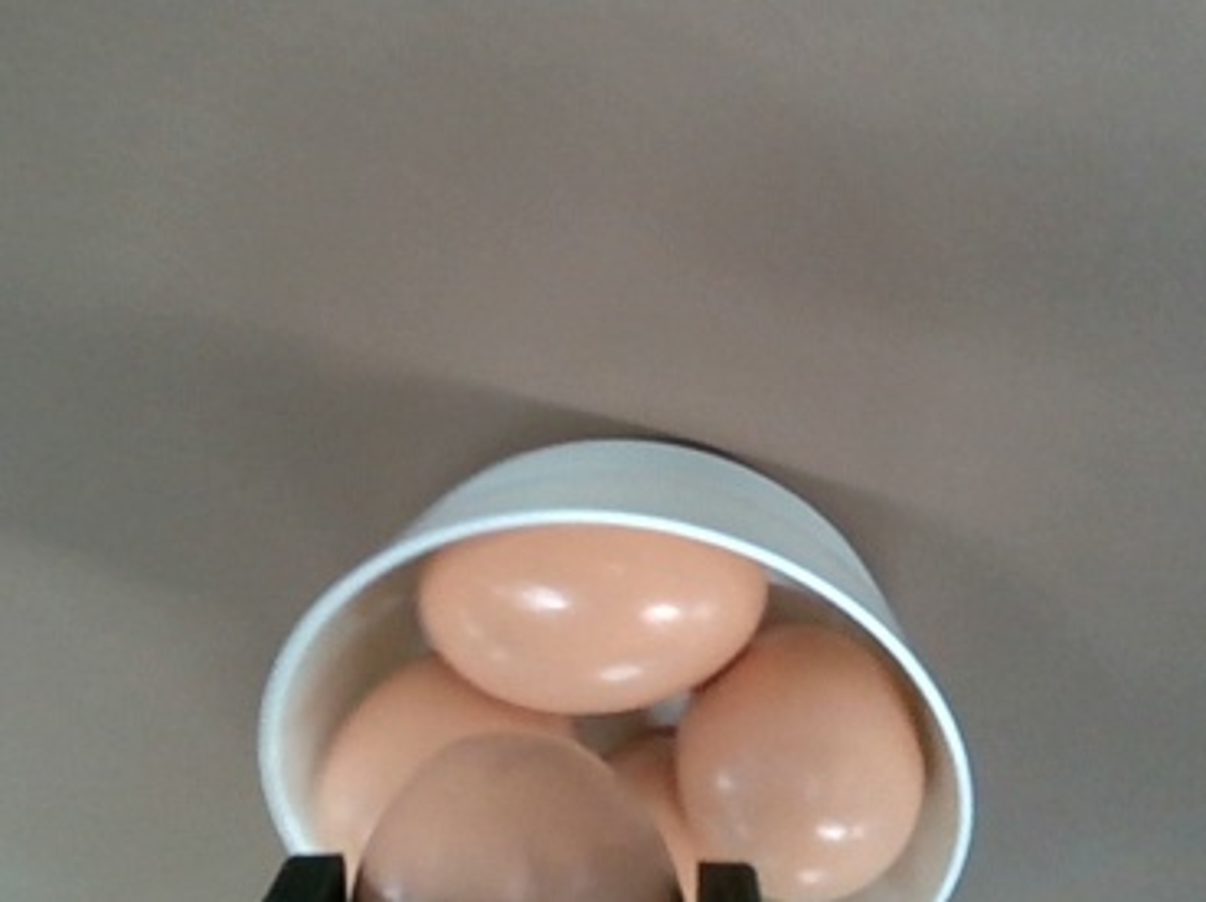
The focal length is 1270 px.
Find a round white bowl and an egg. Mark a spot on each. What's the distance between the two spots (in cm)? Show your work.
Round white bowl: pixel (357, 635), depth ~ 22.2 cm
Egg: pixel (583, 619), depth ~ 20.1 cm
Offset in the image plane ~ 4.0 cm
Depth offset = 22.2 - 20.1 = 2.1 cm
Distance = sqrt(offset in the image plane**2 + depth offset**2) = sqrt(4.0**2 + 2.1**2) = 4.5 cm
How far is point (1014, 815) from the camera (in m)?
0.263
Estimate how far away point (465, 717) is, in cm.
21.8
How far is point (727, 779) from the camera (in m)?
0.209
